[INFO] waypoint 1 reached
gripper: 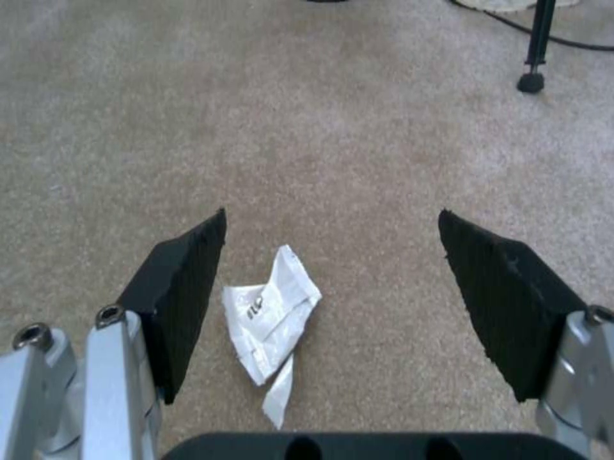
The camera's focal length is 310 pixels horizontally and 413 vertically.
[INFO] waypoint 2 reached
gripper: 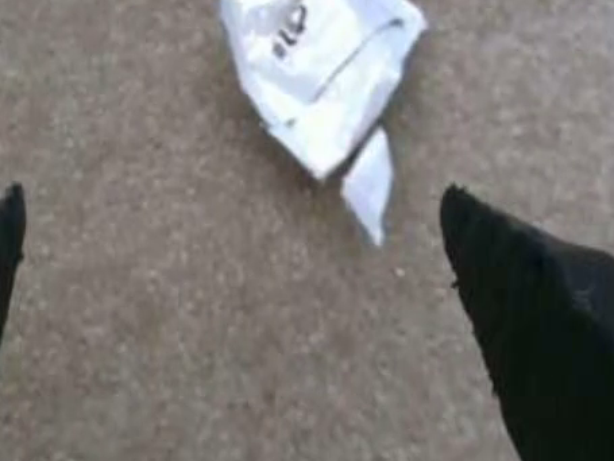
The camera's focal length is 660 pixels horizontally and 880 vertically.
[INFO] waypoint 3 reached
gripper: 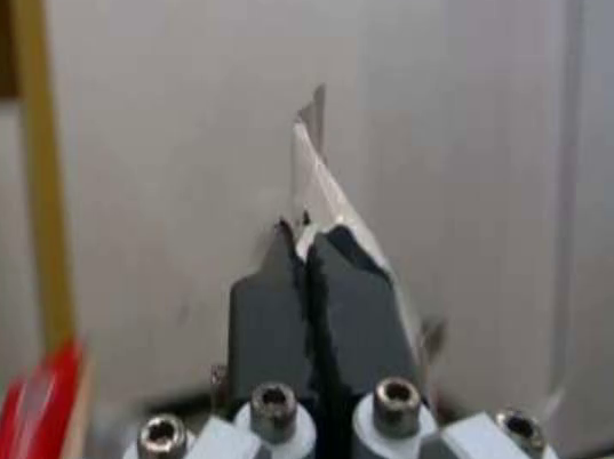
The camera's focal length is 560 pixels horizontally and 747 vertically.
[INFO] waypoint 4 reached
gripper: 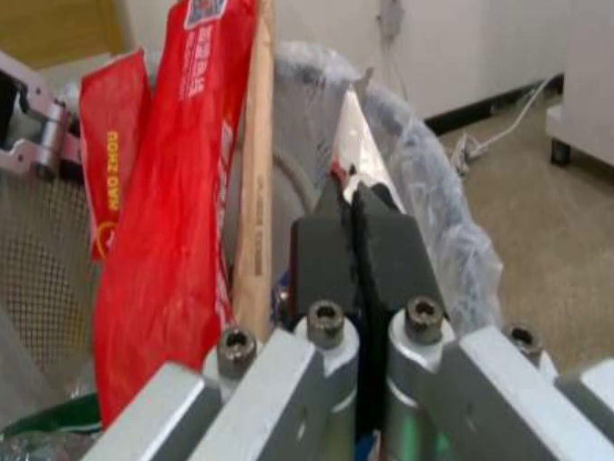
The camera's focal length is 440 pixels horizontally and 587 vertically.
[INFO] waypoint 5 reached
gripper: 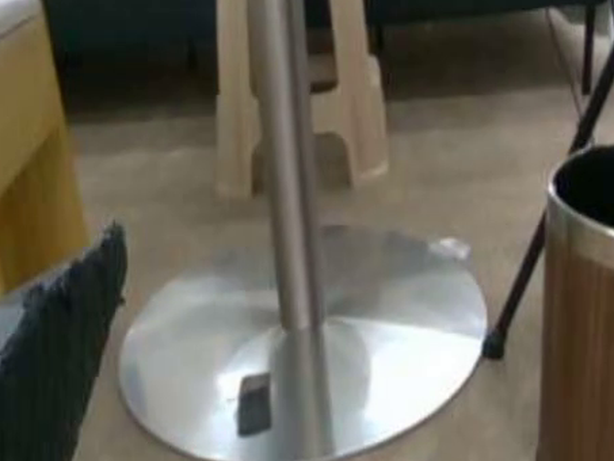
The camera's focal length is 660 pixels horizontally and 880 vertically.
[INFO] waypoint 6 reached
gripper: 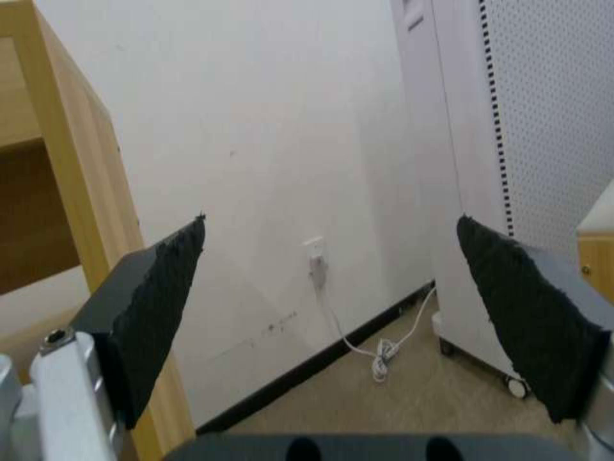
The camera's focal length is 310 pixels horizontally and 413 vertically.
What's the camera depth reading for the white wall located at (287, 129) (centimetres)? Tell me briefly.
About 112.1 centimeters.
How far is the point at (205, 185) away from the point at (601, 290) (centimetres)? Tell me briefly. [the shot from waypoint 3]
About 78.4 centimeters.
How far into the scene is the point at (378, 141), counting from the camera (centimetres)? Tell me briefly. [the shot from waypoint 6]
127.3 centimeters.
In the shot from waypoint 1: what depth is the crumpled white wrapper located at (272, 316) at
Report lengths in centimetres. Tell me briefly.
It's about 24.2 centimeters away.
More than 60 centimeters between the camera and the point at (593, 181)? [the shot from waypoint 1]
no
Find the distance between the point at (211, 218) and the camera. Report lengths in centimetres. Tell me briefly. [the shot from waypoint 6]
The point at (211, 218) sits about 101.9 centimeters away.
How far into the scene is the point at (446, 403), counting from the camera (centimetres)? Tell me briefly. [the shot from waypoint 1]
About 23.4 centimeters.
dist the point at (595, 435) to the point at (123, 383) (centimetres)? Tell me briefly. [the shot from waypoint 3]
It comes to 92.8 centimeters.
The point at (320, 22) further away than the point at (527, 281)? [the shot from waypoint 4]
yes
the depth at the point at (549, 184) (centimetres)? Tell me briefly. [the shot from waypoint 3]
The depth is 93.2 centimeters.
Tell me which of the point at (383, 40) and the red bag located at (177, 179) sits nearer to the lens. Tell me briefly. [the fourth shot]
I'd say the red bag located at (177, 179).
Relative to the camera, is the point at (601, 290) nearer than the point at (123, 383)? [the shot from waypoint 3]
yes
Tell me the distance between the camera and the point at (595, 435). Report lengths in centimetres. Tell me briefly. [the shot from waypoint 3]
Somewhere near 102.3 centimeters.
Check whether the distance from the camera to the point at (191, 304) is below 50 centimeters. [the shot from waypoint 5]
no
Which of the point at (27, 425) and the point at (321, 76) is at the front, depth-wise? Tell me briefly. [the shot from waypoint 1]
The point at (27, 425) is nearer the lens.
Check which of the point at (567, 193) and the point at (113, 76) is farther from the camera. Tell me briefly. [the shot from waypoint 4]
Farther: the point at (567, 193)
